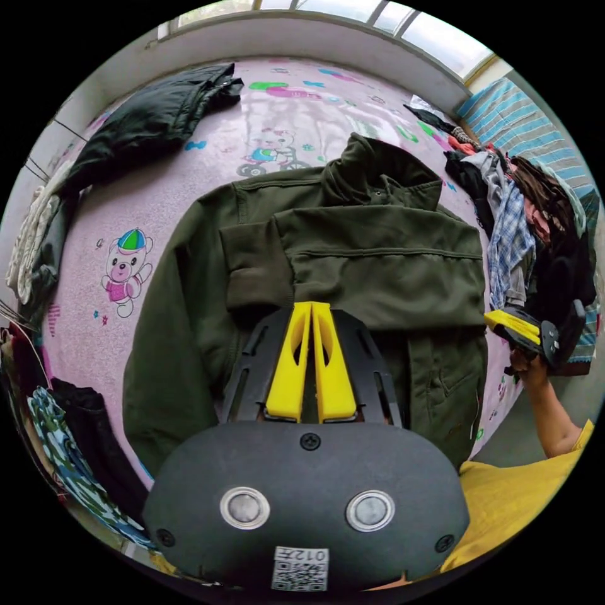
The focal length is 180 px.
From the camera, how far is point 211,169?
0.716ft

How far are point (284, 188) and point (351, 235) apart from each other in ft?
0.401

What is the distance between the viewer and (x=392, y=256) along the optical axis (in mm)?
215

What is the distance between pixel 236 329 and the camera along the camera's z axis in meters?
0.174

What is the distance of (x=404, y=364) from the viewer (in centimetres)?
21.8

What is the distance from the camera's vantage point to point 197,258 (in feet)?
0.579

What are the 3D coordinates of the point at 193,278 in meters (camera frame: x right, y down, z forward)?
(-0.125, -0.032, 0.175)

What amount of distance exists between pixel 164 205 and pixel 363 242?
0.309m

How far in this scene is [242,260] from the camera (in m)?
0.177

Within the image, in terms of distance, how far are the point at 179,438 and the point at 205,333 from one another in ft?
0.412

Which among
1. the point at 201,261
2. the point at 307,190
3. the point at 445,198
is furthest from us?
the point at 445,198

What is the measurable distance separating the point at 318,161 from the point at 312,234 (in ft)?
0.598

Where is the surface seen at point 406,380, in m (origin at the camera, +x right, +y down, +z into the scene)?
(0.149, 0.105, 0.217)

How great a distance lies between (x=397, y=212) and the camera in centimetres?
21.2

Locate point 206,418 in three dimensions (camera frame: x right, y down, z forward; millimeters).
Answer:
(-99, 112, 141)

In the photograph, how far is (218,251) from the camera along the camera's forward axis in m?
0.192

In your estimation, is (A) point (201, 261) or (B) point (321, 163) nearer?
(A) point (201, 261)

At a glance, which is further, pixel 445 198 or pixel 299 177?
pixel 445 198

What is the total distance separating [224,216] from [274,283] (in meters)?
0.121

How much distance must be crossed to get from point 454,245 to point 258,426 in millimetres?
380

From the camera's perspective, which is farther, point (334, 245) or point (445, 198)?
point (445, 198)

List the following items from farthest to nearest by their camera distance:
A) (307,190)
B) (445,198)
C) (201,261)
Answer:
(445,198) → (307,190) → (201,261)

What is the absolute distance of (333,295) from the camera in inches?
7.89
